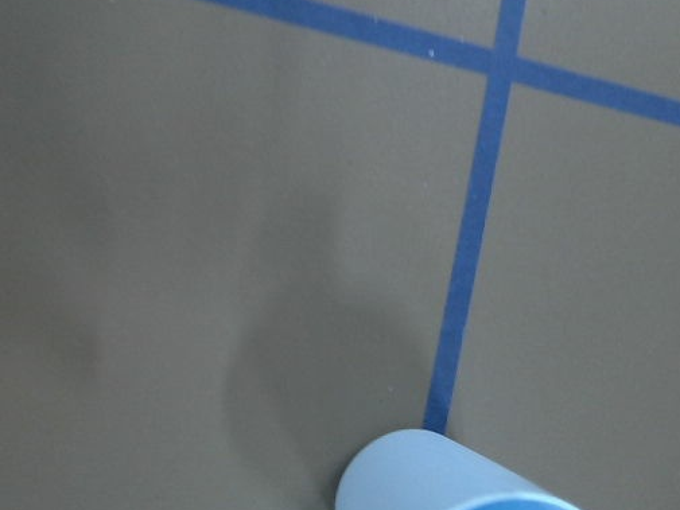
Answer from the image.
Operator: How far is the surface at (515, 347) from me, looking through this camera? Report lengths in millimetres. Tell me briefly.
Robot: In camera coordinates, the surface at (515, 347) has a depth of 259 mm.
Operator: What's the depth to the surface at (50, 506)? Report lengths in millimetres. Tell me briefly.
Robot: The depth of the surface at (50, 506) is 238 mm.
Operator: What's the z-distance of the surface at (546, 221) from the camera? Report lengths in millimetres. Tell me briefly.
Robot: The distance between the lens and the surface at (546, 221) is 257 mm.
